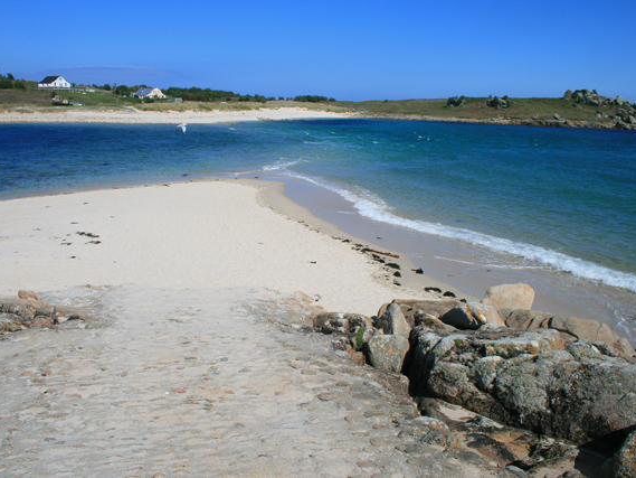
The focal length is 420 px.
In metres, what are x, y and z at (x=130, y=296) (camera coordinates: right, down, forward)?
(-3.68, 1.11, 8.13)

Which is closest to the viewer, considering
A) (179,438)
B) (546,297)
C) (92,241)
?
(179,438)

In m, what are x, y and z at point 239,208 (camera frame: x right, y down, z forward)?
(-3.06, -1.18, 16.23)

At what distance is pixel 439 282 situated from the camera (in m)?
10.3

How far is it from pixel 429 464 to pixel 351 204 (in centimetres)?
1490

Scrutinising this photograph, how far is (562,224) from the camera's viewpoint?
50.0 ft

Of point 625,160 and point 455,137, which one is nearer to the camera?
point 625,160

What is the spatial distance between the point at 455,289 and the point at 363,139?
44.0 m

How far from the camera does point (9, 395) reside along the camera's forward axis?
440 centimetres

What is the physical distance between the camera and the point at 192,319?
7.09 m

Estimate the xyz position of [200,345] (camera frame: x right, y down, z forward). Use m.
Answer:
(-1.71, 1.54, 6.04)

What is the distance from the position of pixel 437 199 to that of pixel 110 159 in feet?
71.5

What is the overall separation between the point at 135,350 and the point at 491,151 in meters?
42.6

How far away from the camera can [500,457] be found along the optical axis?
157 inches

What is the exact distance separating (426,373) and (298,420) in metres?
1.85

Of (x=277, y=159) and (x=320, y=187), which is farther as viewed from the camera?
(x=277, y=159)

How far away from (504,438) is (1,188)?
22.2 m

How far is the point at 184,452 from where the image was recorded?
3.66 meters

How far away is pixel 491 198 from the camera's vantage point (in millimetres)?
19543

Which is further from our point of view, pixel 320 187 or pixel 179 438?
pixel 320 187

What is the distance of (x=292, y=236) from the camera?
1303 centimetres

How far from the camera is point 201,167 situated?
26895 millimetres

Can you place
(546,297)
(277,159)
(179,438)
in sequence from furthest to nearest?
(277,159) → (546,297) → (179,438)
